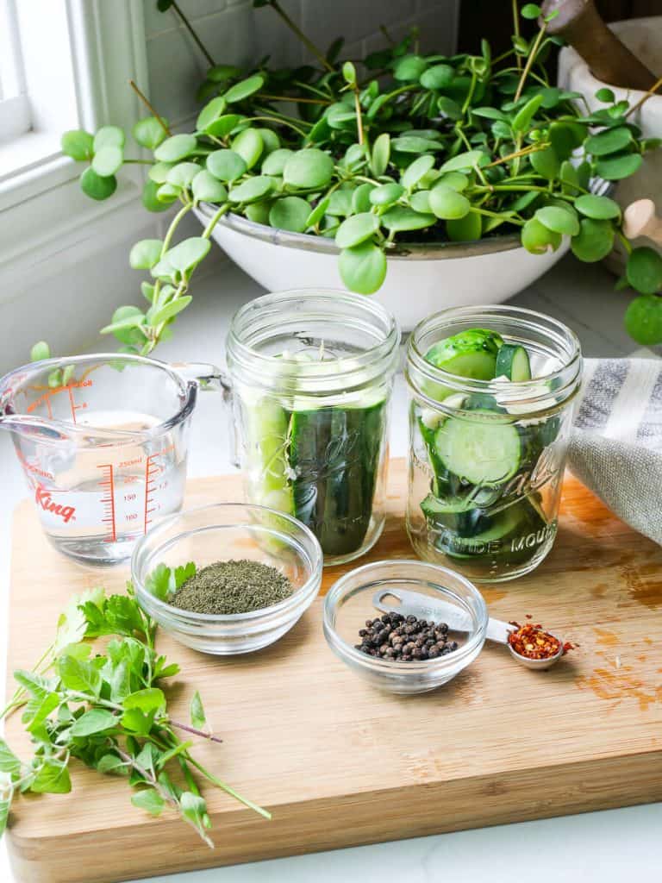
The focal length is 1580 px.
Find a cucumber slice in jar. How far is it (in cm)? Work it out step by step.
Pixel: (479, 449)
Endpoints: (434, 436), (521, 461)
Size in pixels = sqrt((521 - 434)**2 + (461 - 436)**2) = 91 px
Physical size ~ 4.1 cm
Depth = focal length * physical size / size in pixels = 1580 * 4.1 / 91 = 71.2 cm
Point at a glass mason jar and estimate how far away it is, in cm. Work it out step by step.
Pixel: (317, 411)
Endpoints: (301, 292), (335, 562)
Size in pixels = sqrt((335 - 301)**2 + (562 - 292)**2) = 272 px
Physical size ~ 12.7 cm
Depth = focal length * physical size / size in pixels = 1580 * 12.7 / 272 = 73.8 cm
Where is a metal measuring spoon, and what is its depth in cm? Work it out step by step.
Pixel: (455, 621)
Endpoints: (376, 592), (558, 660)
Size in pixels = sqrt((558 - 376)**2 + (660 - 592)**2) = 194 px
Physical size ~ 8.8 cm
Depth = focal length * physical size / size in pixels = 1580 * 8.8 / 194 = 71.7 cm
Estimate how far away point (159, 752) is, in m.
0.640
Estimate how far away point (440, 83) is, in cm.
89.0
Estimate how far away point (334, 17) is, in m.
1.068
